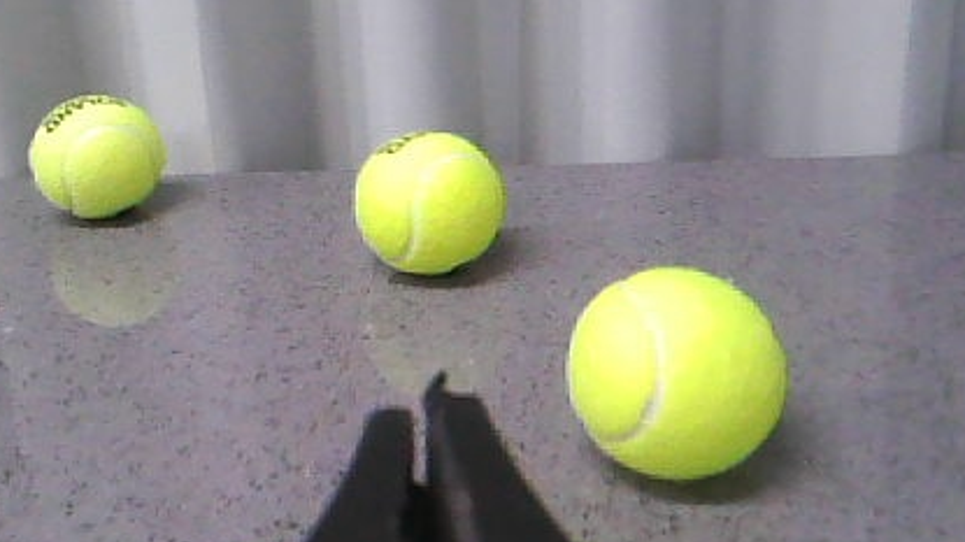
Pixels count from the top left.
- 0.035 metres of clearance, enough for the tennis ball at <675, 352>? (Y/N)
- N
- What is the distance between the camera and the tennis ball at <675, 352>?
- 13.5 inches
